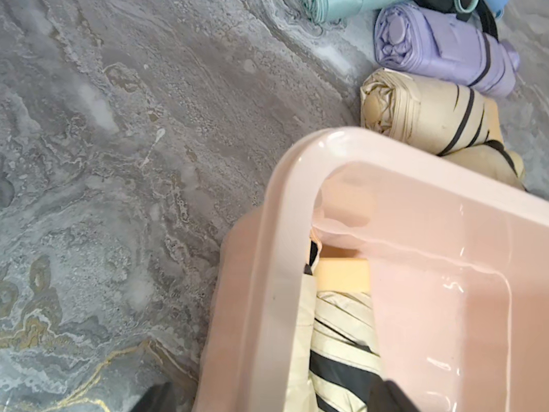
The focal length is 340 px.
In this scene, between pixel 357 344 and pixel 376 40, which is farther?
pixel 376 40

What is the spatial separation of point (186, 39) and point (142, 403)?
226 mm

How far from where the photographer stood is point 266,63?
26.9cm

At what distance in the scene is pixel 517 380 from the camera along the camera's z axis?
27.4 cm

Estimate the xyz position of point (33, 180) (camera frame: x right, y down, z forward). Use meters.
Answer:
(-0.141, -0.014, 0.200)

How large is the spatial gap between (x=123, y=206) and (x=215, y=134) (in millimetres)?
77

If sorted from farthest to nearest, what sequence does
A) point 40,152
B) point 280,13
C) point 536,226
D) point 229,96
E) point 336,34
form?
point 336,34 > point 280,13 > point 229,96 > point 40,152 > point 536,226

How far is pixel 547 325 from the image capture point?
260 mm

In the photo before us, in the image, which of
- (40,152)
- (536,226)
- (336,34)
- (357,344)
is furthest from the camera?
(336,34)

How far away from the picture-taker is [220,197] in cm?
24.5

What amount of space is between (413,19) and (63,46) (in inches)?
10.18

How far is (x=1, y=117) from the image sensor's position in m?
0.196

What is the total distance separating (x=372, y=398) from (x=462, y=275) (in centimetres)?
26.1

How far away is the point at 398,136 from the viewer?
0.891 feet

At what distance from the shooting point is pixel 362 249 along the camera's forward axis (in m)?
0.269

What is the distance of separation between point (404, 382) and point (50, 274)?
0.896 feet

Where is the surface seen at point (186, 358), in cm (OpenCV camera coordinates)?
(-5.7, 9.3, 22.6)

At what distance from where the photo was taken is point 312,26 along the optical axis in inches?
11.41

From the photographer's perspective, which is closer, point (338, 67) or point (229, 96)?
point (229, 96)

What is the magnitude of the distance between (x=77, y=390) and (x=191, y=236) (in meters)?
0.104

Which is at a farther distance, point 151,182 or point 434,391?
point 434,391

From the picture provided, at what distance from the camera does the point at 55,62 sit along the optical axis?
0.688 ft

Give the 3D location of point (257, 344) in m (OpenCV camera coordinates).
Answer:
(-0.005, 0.037, 0.100)
